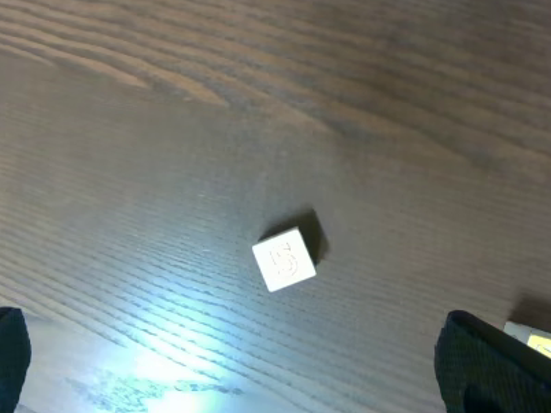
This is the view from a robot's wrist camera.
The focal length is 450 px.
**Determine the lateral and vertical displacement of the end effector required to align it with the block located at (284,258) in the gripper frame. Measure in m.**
0.034 m right; 0.093 m down

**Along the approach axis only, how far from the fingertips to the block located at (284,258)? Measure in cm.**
around 15.0 cm

